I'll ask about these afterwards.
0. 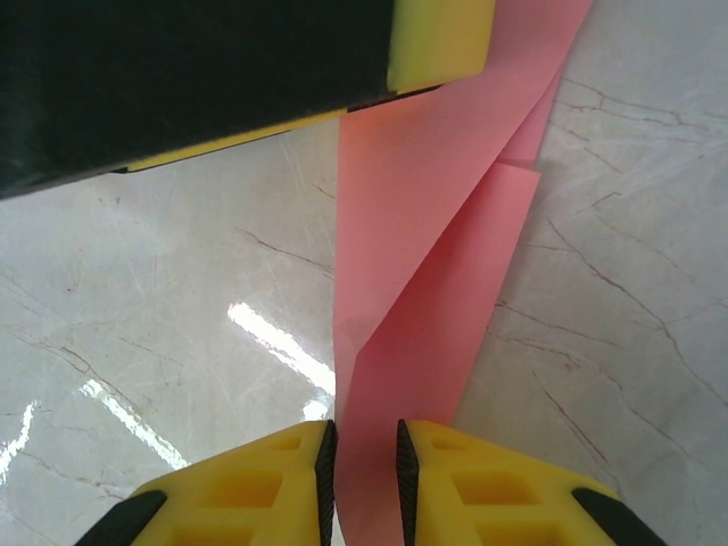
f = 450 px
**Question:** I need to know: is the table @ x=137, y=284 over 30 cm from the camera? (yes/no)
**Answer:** No

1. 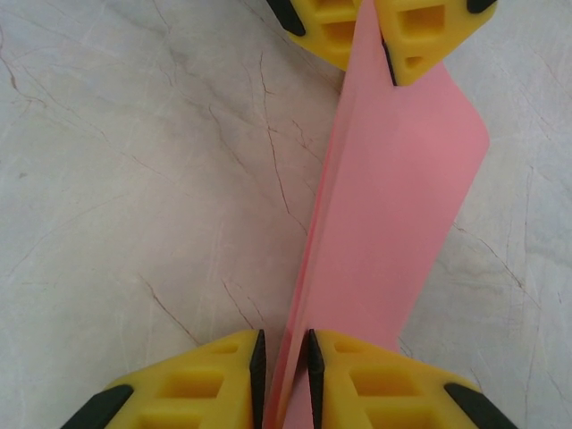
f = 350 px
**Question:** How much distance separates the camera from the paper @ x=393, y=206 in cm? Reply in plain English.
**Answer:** It's 13 cm away.

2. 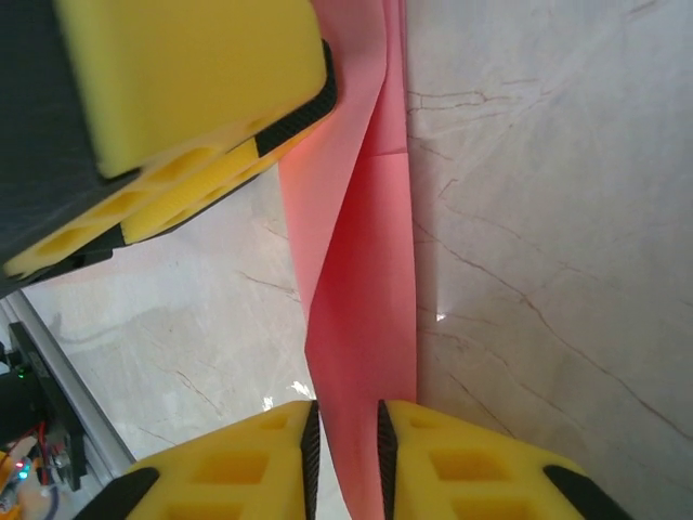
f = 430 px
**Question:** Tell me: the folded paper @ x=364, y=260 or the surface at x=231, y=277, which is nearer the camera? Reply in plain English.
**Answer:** The closer one is the folded paper @ x=364, y=260.

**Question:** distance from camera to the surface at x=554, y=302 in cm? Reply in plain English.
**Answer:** 7 cm, roughly.

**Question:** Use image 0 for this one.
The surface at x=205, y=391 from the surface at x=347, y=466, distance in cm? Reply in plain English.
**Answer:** About 4 cm, straight-line.

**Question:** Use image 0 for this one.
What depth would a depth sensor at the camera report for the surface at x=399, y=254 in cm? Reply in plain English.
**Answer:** I'd estimate 10 cm.

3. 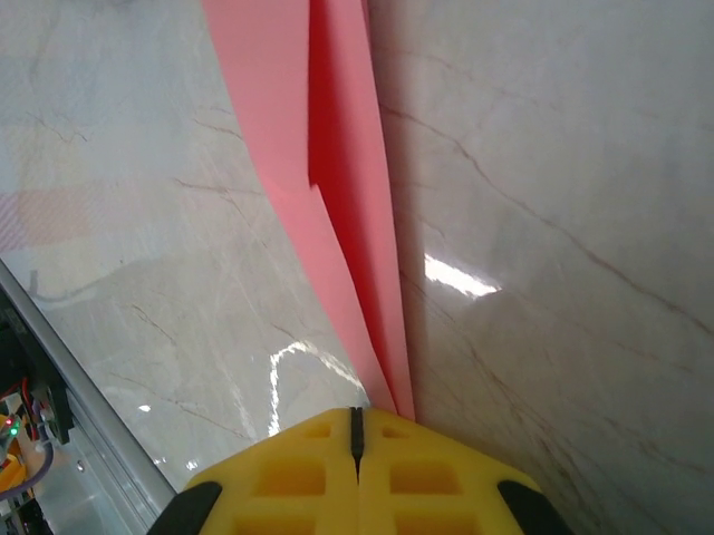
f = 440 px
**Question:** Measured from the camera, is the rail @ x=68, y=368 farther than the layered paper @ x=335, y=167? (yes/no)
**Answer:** Yes

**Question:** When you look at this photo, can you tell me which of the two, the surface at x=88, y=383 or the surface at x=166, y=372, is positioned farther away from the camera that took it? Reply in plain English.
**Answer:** I'd go with the surface at x=88, y=383.

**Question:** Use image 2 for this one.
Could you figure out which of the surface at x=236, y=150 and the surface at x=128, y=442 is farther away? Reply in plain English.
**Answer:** It would be the surface at x=128, y=442.

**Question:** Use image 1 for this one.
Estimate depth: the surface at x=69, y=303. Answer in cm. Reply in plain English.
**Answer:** 9 cm, roughly.

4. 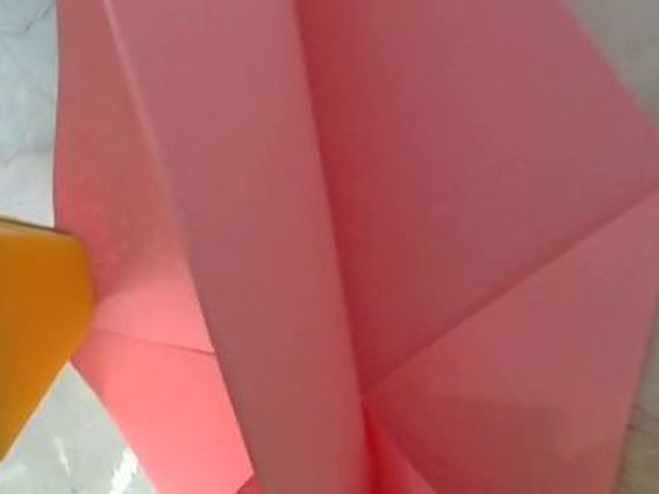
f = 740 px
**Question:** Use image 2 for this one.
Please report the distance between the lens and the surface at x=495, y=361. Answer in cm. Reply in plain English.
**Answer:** The depth is 8 cm.

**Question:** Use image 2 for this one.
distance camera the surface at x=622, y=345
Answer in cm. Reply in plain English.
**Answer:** The surface at x=622, y=345 sits about 7 cm away.

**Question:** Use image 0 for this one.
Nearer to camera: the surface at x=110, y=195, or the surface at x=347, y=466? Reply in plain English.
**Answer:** The surface at x=347, y=466, by the look of it.

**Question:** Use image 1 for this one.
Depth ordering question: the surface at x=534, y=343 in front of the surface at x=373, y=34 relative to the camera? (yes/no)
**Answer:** No

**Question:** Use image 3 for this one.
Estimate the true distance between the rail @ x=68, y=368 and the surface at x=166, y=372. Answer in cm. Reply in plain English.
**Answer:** Just about 18 cm.

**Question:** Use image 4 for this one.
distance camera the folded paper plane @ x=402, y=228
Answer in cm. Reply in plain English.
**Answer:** It's 10 cm away.

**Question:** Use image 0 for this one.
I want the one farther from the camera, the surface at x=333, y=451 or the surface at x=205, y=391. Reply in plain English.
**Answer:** The farther one is the surface at x=205, y=391.

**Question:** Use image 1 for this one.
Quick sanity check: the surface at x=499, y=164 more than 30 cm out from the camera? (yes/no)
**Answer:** No

